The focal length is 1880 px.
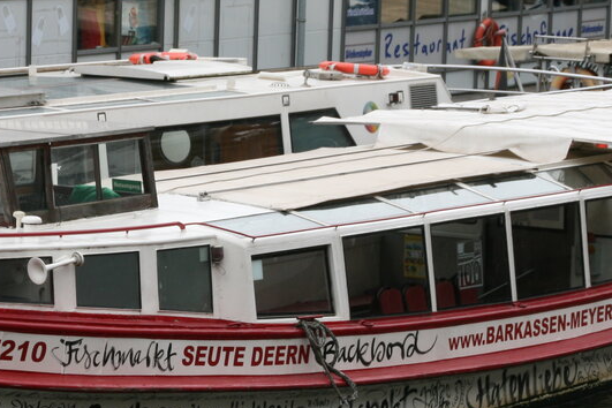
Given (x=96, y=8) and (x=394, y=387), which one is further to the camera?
(x=96, y=8)

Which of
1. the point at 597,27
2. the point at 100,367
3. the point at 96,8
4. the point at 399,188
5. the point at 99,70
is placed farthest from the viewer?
the point at 597,27

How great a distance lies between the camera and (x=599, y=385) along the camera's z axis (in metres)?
18.2

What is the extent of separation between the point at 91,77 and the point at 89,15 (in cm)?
797

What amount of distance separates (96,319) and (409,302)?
356cm

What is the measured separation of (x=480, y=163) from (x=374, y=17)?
1580 cm

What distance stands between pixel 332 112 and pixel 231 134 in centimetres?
161

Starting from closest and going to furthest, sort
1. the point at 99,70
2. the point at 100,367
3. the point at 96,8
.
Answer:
the point at 100,367 → the point at 99,70 → the point at 96,8

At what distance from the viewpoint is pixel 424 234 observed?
16.2 m

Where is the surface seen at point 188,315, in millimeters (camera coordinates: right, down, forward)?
(-902, 854, 14392)

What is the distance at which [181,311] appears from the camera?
47.2 ft

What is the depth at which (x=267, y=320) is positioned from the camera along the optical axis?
14861 millimetres

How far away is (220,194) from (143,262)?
6.82 ft

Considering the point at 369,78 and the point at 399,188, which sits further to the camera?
the point at 369,78

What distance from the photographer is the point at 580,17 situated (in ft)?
126

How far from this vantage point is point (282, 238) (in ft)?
48.9

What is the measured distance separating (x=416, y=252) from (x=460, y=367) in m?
1.06

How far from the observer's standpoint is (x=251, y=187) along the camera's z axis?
54.0ft

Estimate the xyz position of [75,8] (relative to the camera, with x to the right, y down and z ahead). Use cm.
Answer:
(-346, -293, 2816)

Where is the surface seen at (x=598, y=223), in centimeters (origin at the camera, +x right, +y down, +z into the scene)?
(282, 19, 1836)

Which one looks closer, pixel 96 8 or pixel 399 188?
pixel 399 188

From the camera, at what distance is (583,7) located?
3857 cm

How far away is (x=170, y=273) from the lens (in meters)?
14.3
